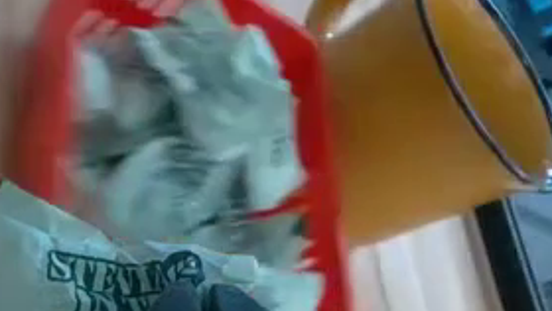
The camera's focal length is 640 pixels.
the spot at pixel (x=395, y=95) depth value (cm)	26.7
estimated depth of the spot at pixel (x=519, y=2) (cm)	329.0
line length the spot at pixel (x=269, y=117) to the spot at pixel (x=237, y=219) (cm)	3.5
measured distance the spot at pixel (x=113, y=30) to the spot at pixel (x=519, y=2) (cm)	335.4
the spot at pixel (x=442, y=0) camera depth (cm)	31.6
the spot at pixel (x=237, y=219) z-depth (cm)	21.1
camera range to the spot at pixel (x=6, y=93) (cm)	21.4
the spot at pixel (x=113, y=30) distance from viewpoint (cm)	20.8
